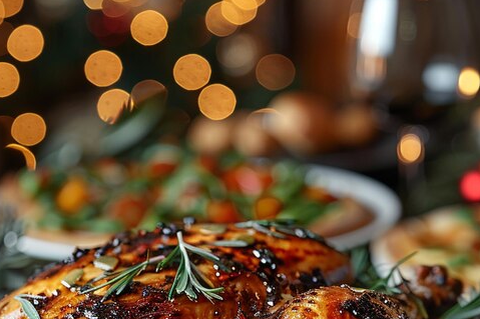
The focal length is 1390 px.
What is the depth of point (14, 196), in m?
1.102
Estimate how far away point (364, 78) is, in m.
1.046
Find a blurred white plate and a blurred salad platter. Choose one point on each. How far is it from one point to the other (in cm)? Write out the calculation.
Blurred white plate: pixel (315, 175), depth ≈ 113.9 cm
Blurred salad platter: pixel (191, 196), depth ≈ 103.2 cm
Offset across the image ≈ 10.3 cm
Depth offset = 113.9 - 103.2 = 10.7 cm
Straight-line distance = sqrt(offset across the image^2 + depth offset^2) = sqrt(10.3^2 + 10.7^2) = 14.9 cm
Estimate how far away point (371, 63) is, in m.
1.033
